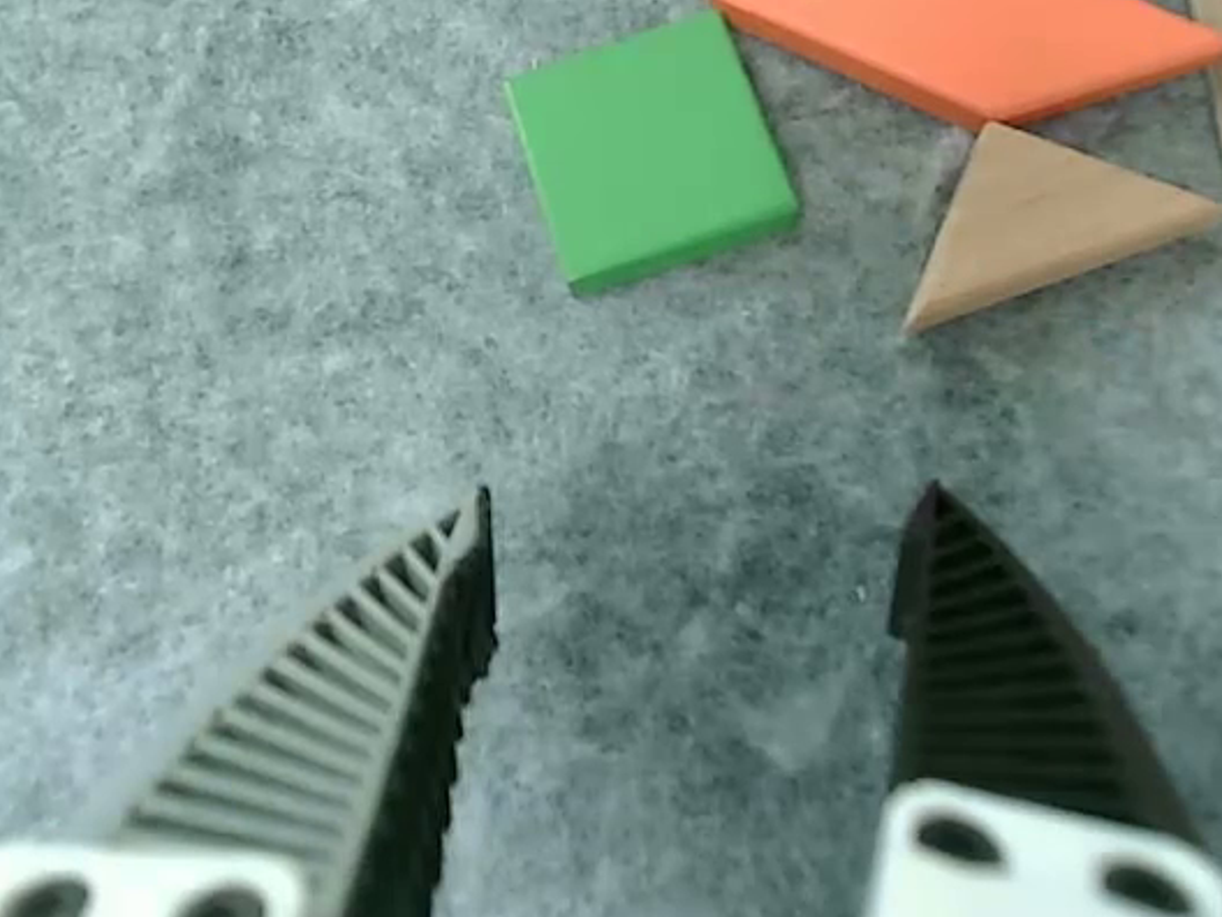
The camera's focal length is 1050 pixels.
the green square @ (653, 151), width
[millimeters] Around 32 millimeters
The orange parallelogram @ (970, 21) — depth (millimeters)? Around 146 millimeters
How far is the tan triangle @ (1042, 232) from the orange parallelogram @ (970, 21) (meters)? Around 0.032 meters
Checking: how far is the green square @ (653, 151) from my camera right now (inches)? Around 5.6 inches
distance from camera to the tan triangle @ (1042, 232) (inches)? Around 5.4 inches
